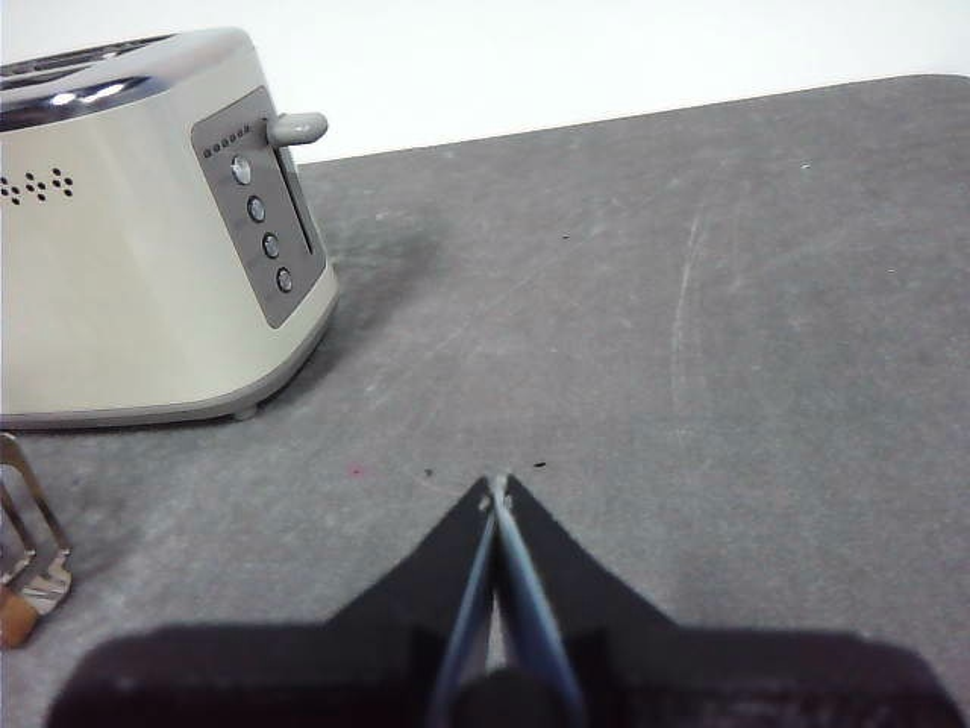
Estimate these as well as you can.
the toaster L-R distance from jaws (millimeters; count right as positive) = -156
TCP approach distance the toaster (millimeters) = 215
